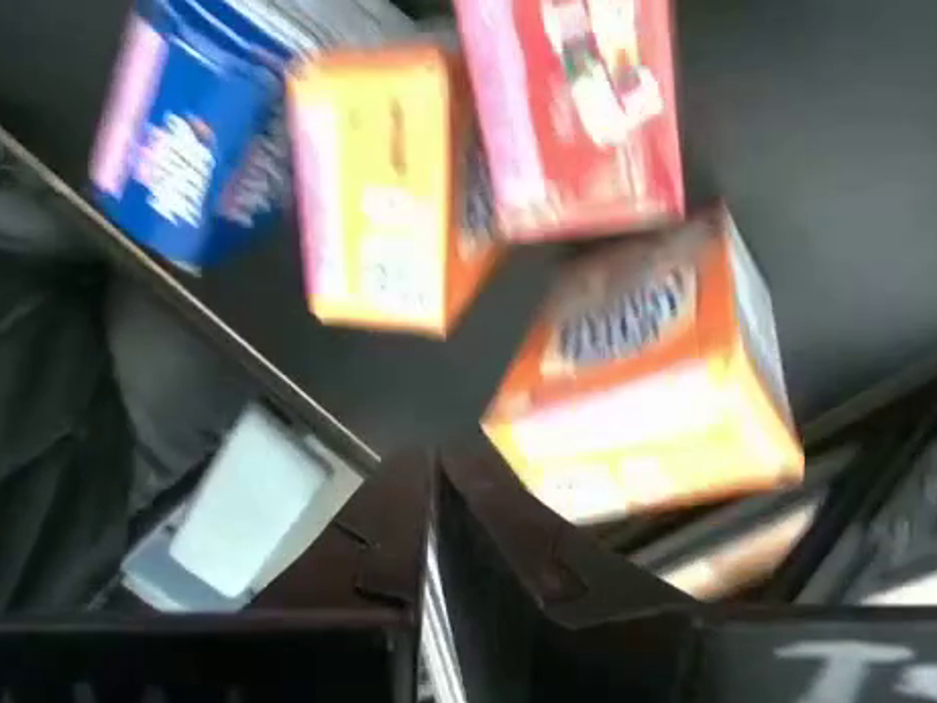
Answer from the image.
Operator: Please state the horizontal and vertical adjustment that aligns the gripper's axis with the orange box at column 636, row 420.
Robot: 5.9 centimeters right, 2.0 centimeters down
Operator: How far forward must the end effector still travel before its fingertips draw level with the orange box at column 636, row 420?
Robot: 6.3 centimeters
